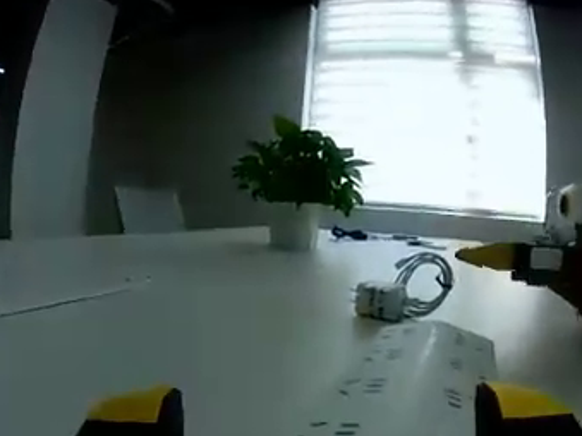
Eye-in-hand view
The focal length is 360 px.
The tabletop located at (98, 357) has a depth from the camera of 0.23 meters.
In this image, the depth of the strip located at (394, 429) is roughly 0.12 meters.
With pixel (345, 122) set to zero depth, pixel (213, 78) sits at 0.47 meters.
